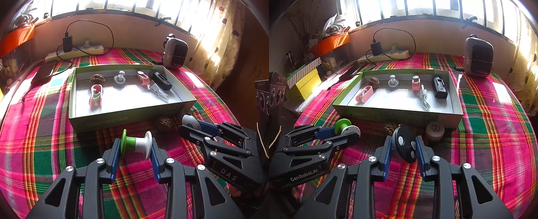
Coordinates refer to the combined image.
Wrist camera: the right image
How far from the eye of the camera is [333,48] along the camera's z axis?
0.370 m

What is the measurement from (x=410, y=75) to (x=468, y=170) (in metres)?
0.247

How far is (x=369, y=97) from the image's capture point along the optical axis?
0.237 metres

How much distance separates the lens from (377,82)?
0.249 meters

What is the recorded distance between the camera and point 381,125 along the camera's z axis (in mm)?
178

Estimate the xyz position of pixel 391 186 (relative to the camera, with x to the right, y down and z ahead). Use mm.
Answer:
(-14, 95, 109)

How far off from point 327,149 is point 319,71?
1.949ft

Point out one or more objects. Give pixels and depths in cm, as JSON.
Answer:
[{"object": "power strip", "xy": [385, 56], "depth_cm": 42.3}, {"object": "beige round case", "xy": [434, 130], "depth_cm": 13.9}, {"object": "small heater", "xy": [478, 57], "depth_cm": 22.0}, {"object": "box", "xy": [386, 113], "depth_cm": 15.9}, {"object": "black oval remote", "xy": [404, 145], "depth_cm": 10.2}]

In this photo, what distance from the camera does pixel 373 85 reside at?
245 millimetres

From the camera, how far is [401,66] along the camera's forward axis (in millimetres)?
358

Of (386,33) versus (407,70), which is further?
(386,33)

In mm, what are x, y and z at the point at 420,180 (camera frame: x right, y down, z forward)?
(23, 86, 112)

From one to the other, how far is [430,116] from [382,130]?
84mm

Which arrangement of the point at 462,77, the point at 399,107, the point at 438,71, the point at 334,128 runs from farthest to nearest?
the point at 462,77, the point at 438,71, the point at 399,107, the point at 334,128

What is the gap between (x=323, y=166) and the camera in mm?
65

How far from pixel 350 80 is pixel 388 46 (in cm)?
32.6

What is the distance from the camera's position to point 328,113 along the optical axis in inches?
8.75

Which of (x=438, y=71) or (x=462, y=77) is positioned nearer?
(x=438, y=71)
